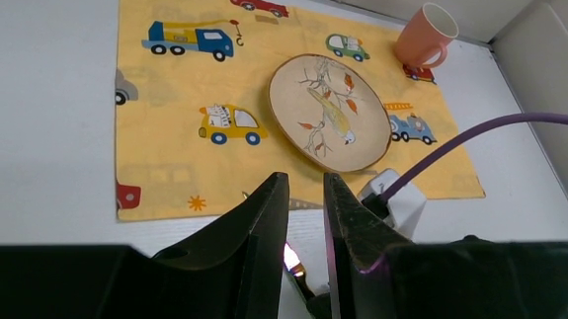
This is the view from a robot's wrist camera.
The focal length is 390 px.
Should the TCP slide left or right to align with the round plate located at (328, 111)?
right
